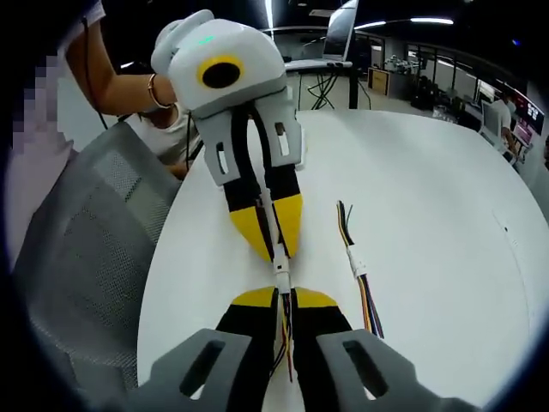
Which one is deeper in the image, the spot at pixel [166, 201] or the spot at pixel [364, 305]?
the spot at pixel [166, 201]
distance from camera to the spot at pixel [344, 86]?
130.3 inches
how far away is the spot at pixel [319, 128] from the camera in this shot
15.1 inches
the spot at pixel [140, 190] vs the spot at pixel [321, 275], which is further away
the spot at pixel [140, 190]
